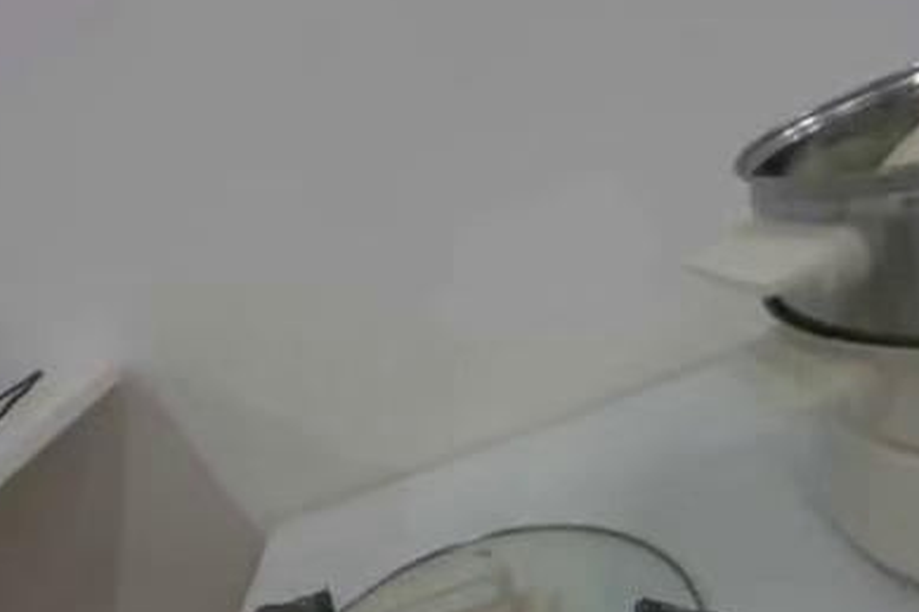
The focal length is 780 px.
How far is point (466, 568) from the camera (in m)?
0.553
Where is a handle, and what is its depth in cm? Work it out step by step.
Location: (771, 261)
Opposite edges: (695, 258), (870, 258)
Span in the image = 870 - 695 = 175 px
Physical span ≈ 8.0 cm
Distance from the camera = focal length * physical span / span in the image = 780 * 8.0 / 175 = 35.7 cm
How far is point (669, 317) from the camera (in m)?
0.710
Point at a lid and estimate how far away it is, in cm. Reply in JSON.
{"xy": [509, 608], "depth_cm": 43.9}
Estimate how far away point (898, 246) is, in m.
0.294
